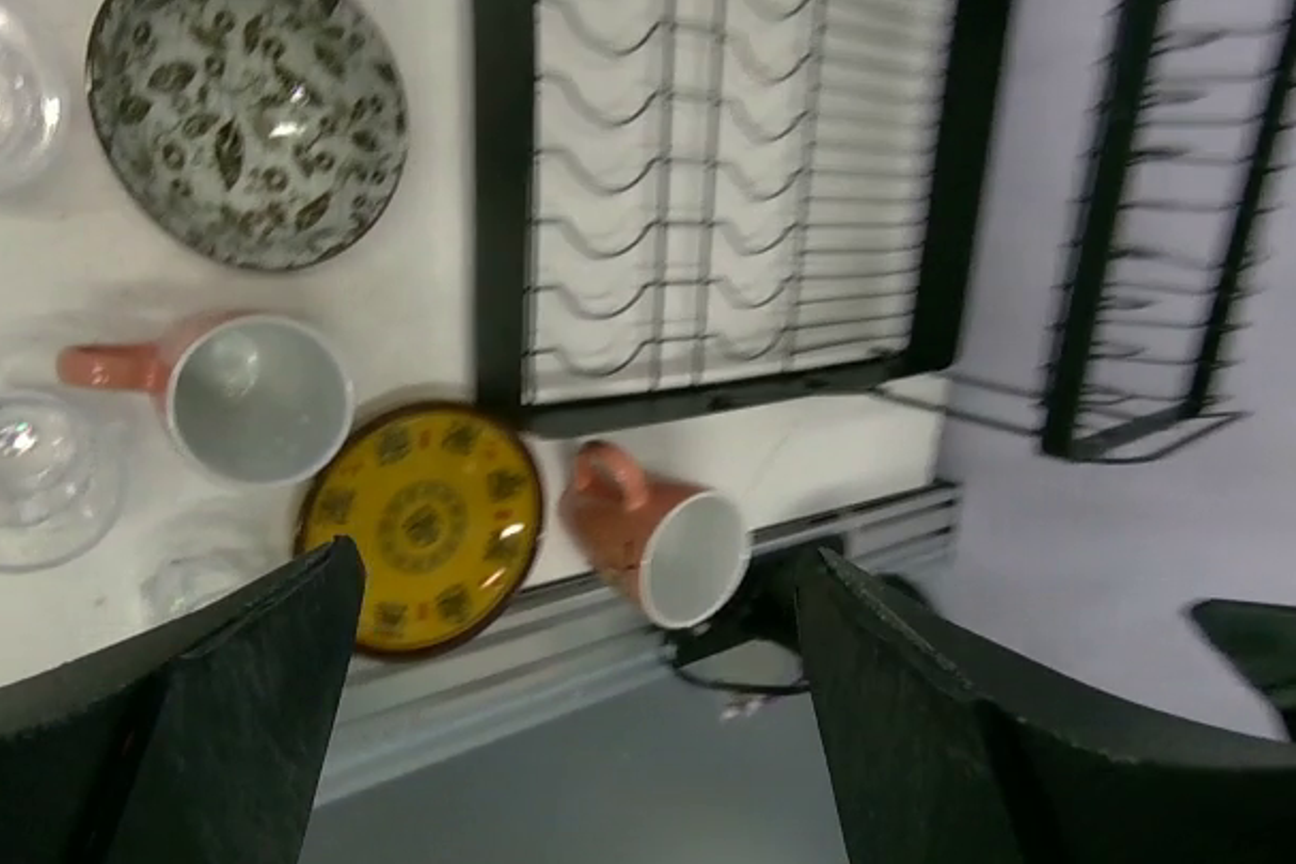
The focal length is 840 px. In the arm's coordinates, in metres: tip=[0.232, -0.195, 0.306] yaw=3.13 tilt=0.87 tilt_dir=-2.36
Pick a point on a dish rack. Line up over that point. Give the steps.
Dish rack: pixel (733, 135)
Spot straight below the gripper: (196, 355)
Offset right in the picture ≈ 0.322 m
Offset up in the picture ≈ 0.100 m
Picture right, in the arm's axes = (cos(yaw), sin(yaw)) = (cos(3.13), sin(3.13)) = (-1.000, 0.012)
Picture up, in the arm's axes = (-sin(yaw), cos(yaw)) = (-0.012, -1.000)
Move = offset right × picture right + offset up × picture up = 0.322 × (-1.000, 0.012) + 0.100 × (-0.012, -1.000) = (-0.323, -0.096) m
New position = tip + move = (0.232, -0.195) + (-0.323, -0.096) = (-0.091, -0.291) m
Length of the move = √((-0.323)² + (-0.096)²) = 0.337 m
Lined up before the move (within 0.02 m)? 0.337 ≥ 0.02, so no
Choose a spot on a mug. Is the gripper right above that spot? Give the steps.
Mug: pixel (648, 525)
Spot straight below the gripper: (196, 355)
Offset right in the picture ≈ 0.198 m
Offset up in the picture ≈ -0.106 m
Picture right, in the arm's axes = (cos(yaw), sin(yaw)) = (cos(3.13), sin(3.13)) = (-1.000, 0.012)
Picture up, in the arm's axes = (-sin(yaw), cos(yaw)) = (-0.012, -1.000)
Move = offset right × picture right + offset up × picture up = 0.198 × (-1.000, 0.012) + (-0.106) × (-0.012, -1.000) = (-0.197, 0.108) m
New position = tip + move = (0.232, -0.195) + (-0.197, 0.108) = (0.035, -0.087) m
Length of the move = √((-0.197)² + 0.108²) = 0.225 m
Lined up (within 0.02 m)? 0.225 ≥ 0.02, so no
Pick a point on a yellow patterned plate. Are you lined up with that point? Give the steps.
Yellow patterned plate: pixel (434, 489)
Spot straight below the gripper: (196, 355)
Offset right in the picture ≈ 0.121 m
Offset up in the picture ≈ -0.095 m
Picture right, in the arm's axes = (cos(yaw), sin(yaw)) = (cos(3.13), sin(3.13)) = (-1.000, 0.012)
Picture up, in the arm's axes = (-sin(yaw), cos(yaw)) = (-0.012, -1.000)
Move = offset right × picture right + offset up × picture up = 0.121 × (-1.000, 0.012) + (-0.095) × (-0.012, -1.000) = (-0.120, 0.096) m
New position = tip + move = (0.232, -0.195) + (-0.120, 0.096) = (0.112, -0.099) m
Length of the move = √((-0.120)² + 0.096²) = 0.154 m
Lined up (within 0.02 m)? 0.154 ≥ 0.02, so no
